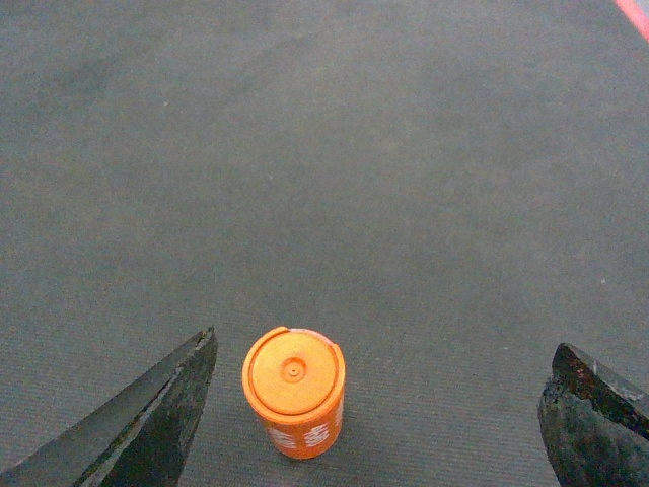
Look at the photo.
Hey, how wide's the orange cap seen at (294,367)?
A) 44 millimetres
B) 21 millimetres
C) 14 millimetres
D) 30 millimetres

A

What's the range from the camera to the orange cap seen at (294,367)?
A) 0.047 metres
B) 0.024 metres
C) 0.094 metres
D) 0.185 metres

D

